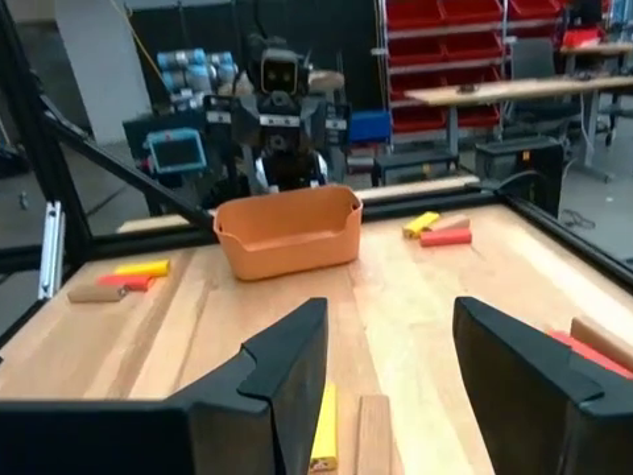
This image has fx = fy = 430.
What does the orange tray measure across (inches)?
=> about 7.3 in
Guess how far the red block near (450, 236) is from the lens. Measure in inches.
=> about 24.7 in
